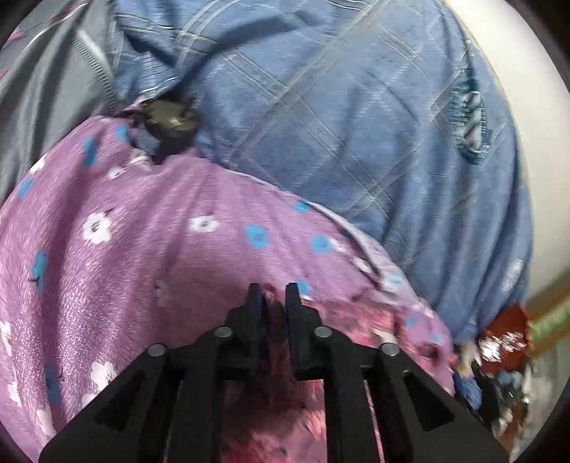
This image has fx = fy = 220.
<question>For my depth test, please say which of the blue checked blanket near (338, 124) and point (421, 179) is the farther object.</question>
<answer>point (421, 179)</answer>
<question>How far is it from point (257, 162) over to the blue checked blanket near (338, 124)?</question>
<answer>approx. 10.0 centimetres</answer>
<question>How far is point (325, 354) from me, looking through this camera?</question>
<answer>approx. 6.9 centimetres</answer>
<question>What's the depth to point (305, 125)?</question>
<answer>approx. 21.1 centimetres</answer>
